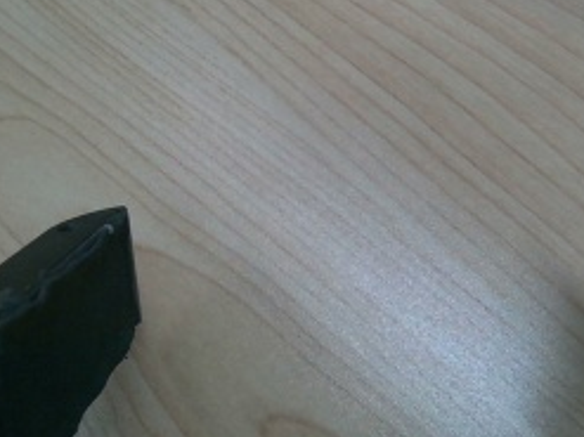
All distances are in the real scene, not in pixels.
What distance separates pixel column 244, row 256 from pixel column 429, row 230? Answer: 0.041 meters.
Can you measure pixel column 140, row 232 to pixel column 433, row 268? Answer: 0.065 meters.
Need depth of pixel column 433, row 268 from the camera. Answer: 0.108 meters.
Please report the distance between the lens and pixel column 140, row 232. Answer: 0.117 meters.
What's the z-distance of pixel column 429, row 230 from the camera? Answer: 0.112 meters.
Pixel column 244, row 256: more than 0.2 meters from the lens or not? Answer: Nope.
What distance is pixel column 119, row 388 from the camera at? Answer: 0.103 meters.
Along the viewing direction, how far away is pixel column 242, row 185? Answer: 0.120 meters.
